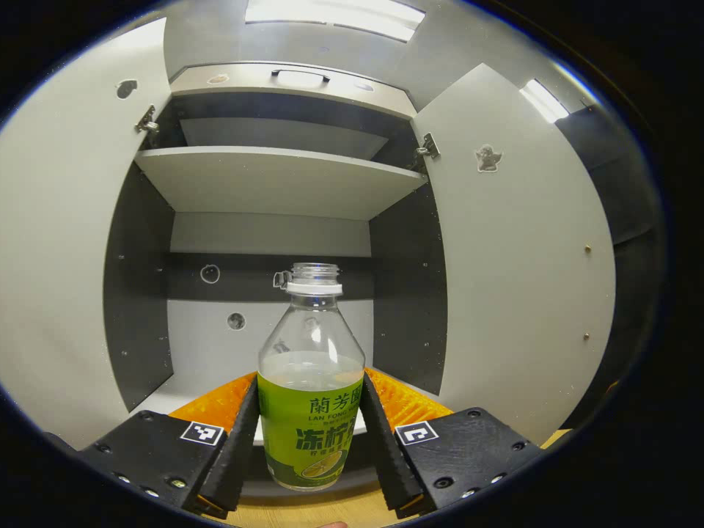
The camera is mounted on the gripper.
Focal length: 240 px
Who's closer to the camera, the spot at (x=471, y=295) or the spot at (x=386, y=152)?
spot at (x=471, y=295)
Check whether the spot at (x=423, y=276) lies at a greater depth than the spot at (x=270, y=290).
no
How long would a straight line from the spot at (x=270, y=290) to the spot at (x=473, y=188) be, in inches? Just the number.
16.7
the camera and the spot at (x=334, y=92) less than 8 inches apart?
no
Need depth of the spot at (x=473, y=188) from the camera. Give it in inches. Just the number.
11.1
